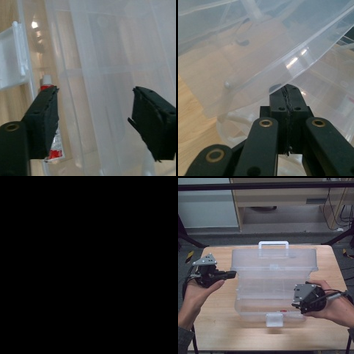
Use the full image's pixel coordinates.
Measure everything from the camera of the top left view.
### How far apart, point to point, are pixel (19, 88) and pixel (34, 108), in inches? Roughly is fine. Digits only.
7

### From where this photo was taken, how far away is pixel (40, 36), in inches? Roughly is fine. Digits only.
11

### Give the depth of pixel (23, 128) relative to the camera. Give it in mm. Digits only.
66

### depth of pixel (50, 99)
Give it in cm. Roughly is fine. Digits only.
9

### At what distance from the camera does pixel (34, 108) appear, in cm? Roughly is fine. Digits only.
8

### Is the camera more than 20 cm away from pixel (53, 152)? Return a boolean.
True

